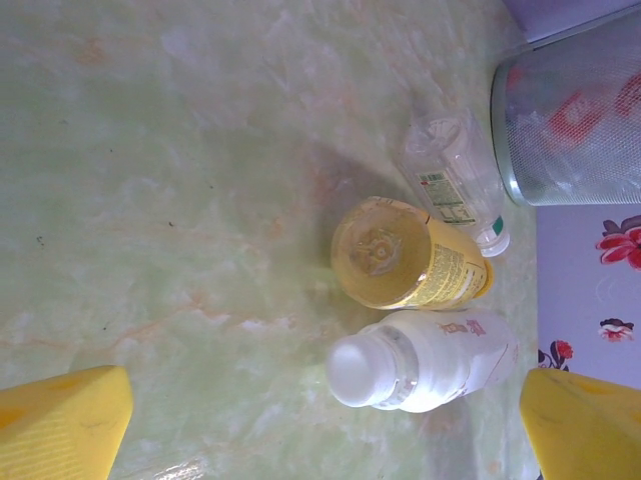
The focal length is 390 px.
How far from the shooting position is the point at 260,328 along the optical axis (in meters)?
0.223

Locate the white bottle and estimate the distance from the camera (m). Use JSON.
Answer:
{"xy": [421, 362], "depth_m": 0.235}

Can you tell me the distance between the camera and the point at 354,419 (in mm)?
280

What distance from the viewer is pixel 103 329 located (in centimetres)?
16.3

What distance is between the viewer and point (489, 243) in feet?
1.278

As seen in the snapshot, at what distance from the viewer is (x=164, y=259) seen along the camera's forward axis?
0.602 feet

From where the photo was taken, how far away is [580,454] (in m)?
0.078

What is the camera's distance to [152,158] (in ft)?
0.596

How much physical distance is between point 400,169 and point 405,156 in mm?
15

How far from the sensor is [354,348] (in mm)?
224

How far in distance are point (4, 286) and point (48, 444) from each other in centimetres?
9.9

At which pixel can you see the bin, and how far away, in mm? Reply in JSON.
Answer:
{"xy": [573, 120], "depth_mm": 445}

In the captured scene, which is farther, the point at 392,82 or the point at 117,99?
the point at 392,82

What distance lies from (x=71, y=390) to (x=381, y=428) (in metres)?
0.274

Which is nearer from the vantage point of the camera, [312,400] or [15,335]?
[15,335]

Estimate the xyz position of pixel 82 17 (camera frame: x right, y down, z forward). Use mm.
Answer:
(-99, -93, 162)

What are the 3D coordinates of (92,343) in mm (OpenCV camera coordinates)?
(-93, 43, 160)

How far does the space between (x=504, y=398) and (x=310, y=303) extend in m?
0.387

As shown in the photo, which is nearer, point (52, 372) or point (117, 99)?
point (52, 372)
